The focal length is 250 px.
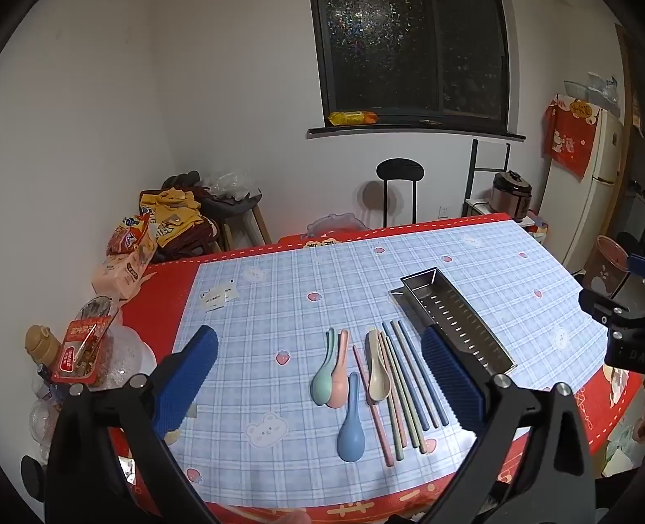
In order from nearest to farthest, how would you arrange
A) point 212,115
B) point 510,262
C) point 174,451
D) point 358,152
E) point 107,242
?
point 174,451 < point 510,262 < point 107,242 < point 212,115 < point 358,152

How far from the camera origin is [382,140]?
4.108 feet

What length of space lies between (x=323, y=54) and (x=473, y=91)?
1039 mm

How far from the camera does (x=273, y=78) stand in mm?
987

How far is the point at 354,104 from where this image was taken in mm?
1204

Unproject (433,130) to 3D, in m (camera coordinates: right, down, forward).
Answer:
(0.647, -0.759, 1.231)

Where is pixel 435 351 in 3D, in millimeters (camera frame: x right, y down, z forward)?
(48, 38, 96)

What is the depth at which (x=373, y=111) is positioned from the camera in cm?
123.7

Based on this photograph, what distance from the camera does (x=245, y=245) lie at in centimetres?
150.1

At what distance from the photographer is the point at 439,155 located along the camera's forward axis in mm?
1333

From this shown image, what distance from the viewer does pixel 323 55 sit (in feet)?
3.305

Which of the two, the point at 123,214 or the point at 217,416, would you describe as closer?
the point at 217,416

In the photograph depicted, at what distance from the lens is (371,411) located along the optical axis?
339 mm

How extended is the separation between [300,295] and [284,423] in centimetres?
28.4

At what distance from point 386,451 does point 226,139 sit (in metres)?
1.363

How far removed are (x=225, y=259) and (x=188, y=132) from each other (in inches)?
34.01

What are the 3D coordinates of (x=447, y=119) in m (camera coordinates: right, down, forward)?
(0.805, -0.906, 1.298)

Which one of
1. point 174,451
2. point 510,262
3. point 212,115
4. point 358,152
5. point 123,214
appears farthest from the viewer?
point 358,152

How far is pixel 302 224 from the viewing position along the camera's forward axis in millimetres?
1483

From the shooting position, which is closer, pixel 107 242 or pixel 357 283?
pixel 357 283

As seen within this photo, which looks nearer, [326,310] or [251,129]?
[326,310]

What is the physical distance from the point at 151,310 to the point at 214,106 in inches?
40.17

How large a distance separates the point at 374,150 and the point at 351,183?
23.1 cm
